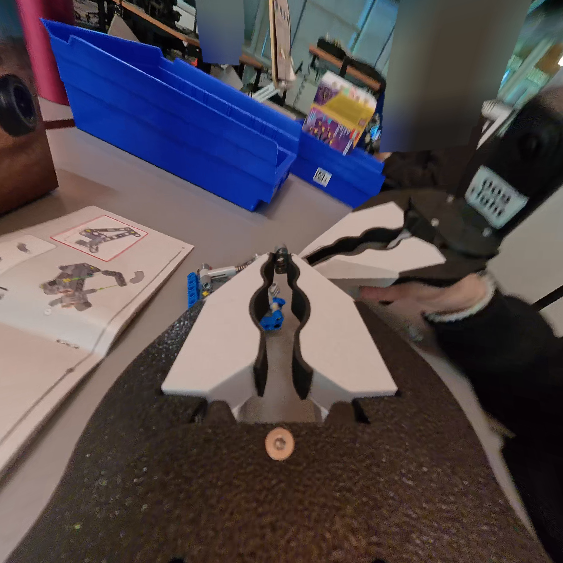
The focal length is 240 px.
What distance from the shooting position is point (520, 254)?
272.4cm

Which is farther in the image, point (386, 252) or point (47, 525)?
point (386, 252)

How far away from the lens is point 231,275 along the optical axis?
185 millimetres

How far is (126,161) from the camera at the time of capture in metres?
0.316

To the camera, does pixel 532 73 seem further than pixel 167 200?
Yes

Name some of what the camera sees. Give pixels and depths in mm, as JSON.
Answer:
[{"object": "small dark grey beam", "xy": [281, 263], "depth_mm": 141}, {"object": "open instruction booklet", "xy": [91, 289], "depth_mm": 166}]

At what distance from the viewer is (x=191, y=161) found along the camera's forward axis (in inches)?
12.54

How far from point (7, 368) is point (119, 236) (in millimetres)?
130

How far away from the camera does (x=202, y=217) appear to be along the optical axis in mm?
295

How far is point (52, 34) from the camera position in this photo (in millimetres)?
264

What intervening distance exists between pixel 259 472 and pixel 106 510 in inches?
1.06

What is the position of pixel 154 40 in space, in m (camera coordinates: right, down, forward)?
(-1.253, -2.386, 2.340)

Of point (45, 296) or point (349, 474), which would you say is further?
point (45, 296)

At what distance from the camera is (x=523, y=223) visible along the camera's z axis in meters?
2.809

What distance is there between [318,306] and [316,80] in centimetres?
652.5

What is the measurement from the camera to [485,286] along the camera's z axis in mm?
225

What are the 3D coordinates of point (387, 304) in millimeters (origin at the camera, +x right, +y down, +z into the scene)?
(131, 28, 291)

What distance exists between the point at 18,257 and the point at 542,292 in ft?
11.623
